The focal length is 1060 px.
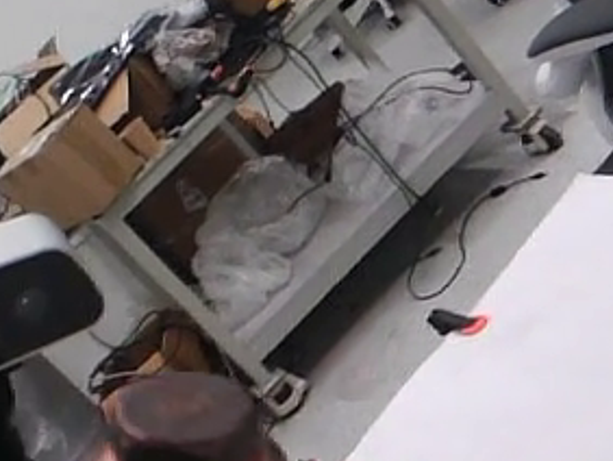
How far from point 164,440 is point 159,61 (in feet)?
7.377

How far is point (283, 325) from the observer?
237.6 cm

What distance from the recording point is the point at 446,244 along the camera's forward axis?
7.616 ft

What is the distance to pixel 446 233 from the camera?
7.724ft

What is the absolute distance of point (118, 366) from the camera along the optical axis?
8.136 feet

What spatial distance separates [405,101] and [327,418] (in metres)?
0.820

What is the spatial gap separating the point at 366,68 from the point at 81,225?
0.914 meters

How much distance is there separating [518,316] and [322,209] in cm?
174.7

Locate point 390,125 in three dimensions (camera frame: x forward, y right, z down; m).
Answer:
(2.533, 0.193, -0.247)

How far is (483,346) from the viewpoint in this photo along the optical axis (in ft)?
2.597

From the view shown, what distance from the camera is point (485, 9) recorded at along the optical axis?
326.7 cm

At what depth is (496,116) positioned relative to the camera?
2.385 metres

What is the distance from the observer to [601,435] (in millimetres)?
644

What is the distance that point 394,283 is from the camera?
7.706 ft

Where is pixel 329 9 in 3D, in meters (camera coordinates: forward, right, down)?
(2.202, 0.045, -0.452)

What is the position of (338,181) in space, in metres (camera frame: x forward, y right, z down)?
(2.560, 0.074, -0.117)
